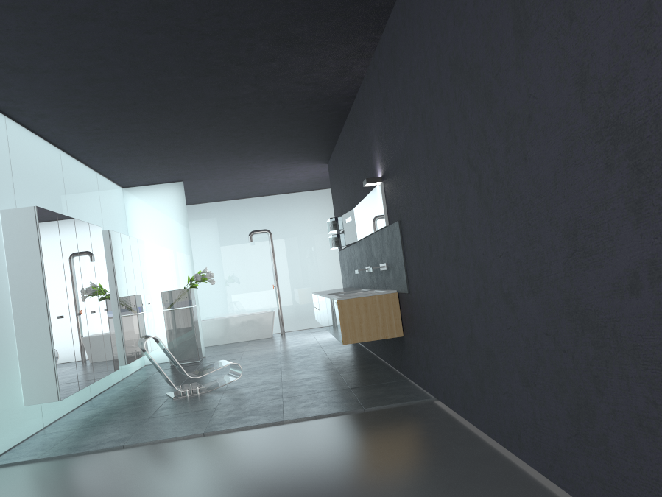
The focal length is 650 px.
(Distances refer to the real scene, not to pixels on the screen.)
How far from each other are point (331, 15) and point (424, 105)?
1.44 metres

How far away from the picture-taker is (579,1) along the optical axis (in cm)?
277

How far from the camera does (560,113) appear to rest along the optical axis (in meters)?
3.07

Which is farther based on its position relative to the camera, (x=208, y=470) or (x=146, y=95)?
(x=146, y=95)

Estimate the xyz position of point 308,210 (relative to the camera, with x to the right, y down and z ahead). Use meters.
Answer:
(-0.61, -1.05, 18.07)

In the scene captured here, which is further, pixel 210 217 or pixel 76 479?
pixel 210 217

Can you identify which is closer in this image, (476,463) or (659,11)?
(659,11)

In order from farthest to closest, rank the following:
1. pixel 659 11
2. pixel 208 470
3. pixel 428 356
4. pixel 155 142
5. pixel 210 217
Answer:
pixel 210 217
pixel 155 142
pixel 428 356
pixel 208 470
pixel 659 11

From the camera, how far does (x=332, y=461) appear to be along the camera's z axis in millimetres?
4828

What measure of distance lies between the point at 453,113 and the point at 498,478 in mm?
2521

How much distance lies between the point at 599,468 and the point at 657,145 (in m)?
1.61

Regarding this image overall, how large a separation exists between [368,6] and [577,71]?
3.65 meters

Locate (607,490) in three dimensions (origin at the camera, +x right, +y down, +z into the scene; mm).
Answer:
(1306, 1139, 3022)

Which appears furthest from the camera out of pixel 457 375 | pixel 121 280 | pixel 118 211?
pixel 118 211

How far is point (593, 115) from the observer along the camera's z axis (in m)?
2.76

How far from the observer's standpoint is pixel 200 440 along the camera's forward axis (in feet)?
20.0

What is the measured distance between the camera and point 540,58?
10.5ft

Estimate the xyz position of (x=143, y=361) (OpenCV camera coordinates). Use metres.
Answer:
(-3.91, 2.35, 13.63)

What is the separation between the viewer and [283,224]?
59.0ft

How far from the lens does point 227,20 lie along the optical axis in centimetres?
603

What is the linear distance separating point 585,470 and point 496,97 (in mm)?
2118

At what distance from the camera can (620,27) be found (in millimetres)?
2488

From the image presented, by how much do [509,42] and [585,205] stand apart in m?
1.14
